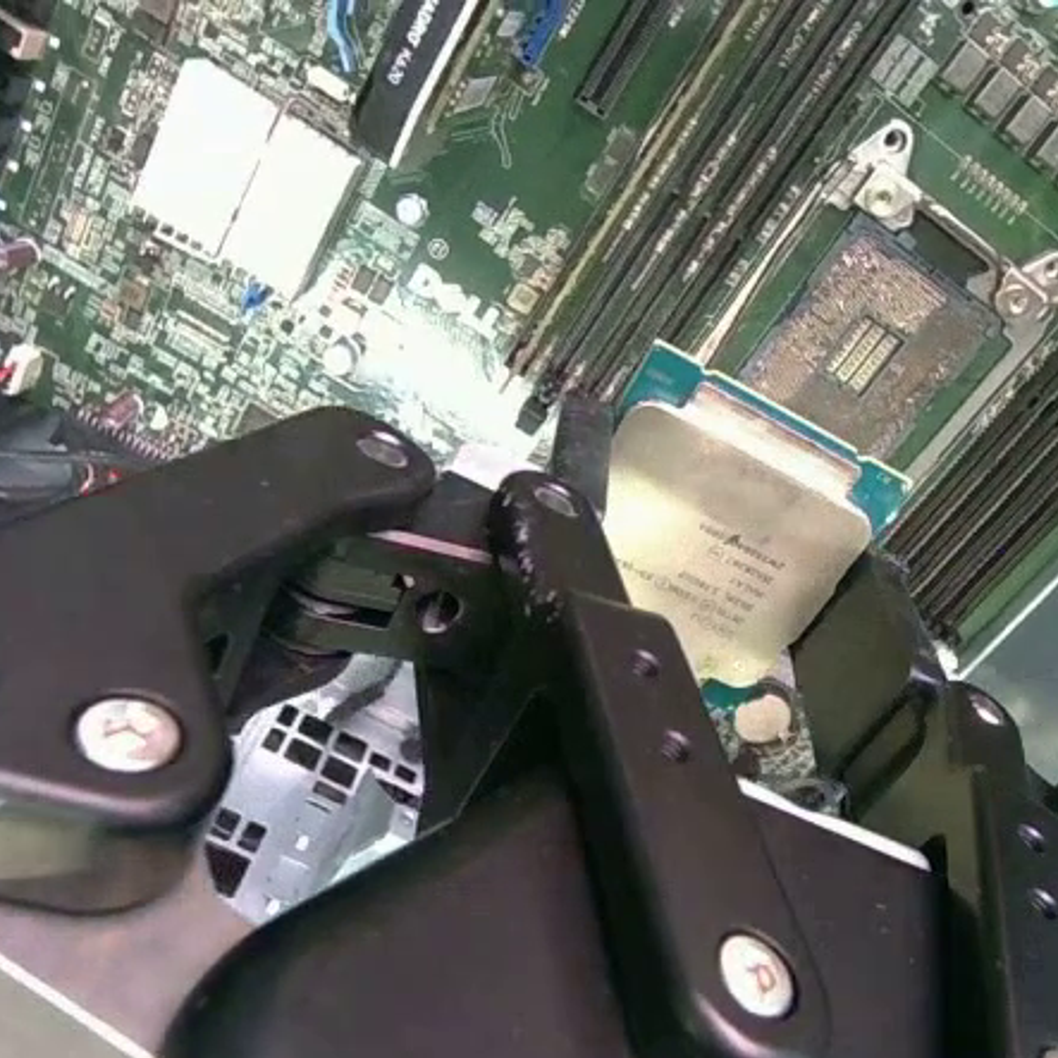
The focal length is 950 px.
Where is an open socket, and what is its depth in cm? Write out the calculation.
Pixel: (868, 333)
Opposite edges: (784, 221), (987, 393)
Size in pixels = √((987 - 784)² + (393 - 221)²) = 266 px
Real size ≈ 7.6 cm
Depth = focal length · real size / size in pixels = 950 · 7.6 / 266 = 27.1 cm
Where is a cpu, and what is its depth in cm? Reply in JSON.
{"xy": [734, 538], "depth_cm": 14.3}
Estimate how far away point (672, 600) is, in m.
0.149
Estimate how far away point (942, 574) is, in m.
0.296
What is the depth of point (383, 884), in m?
0.064
